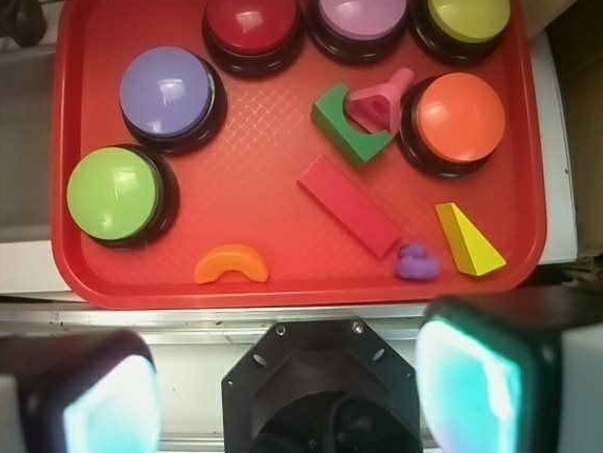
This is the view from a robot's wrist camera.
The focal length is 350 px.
The distance between the camera and the bar at (x=347, y=205) comes out to 282 millimeters.
Measured in 3D, the distance from the bar at (x=347, y=205) to the point at (x=485, y=137) is 119 millimeters.
The 3D distance between the point at (x=411, y=313) and the point at (x=382, y=184) comes to 110 millimeters.
The camera depth at the point at (x=293, y=117) is 296 millimeters.
Judging by eye, the point at (x=409, y=114) is 274 millimeters from the camera.
The image puts the point at (x=564, y=248) at a depth of 304 millimeters.
Measured in 3D, the distance from the point at (x=293, y=117) to the point at (x=83, y=11) is 212 millimeters.
